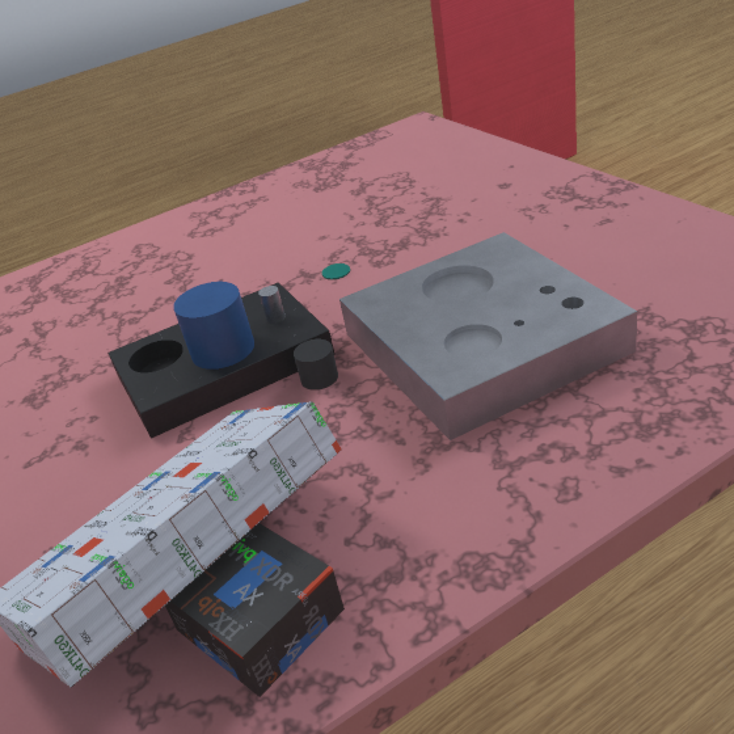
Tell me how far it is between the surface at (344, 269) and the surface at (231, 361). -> 17 cm
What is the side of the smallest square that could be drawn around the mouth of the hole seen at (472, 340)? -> 4 cm
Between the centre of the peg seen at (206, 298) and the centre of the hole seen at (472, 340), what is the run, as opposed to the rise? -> 18 cm
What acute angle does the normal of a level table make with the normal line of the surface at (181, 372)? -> 0 degrees
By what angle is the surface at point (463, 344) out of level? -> 0 degrees
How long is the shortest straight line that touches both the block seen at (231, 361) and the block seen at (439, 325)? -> 2 cm
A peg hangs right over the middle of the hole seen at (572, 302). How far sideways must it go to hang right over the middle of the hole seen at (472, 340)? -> 8 cm
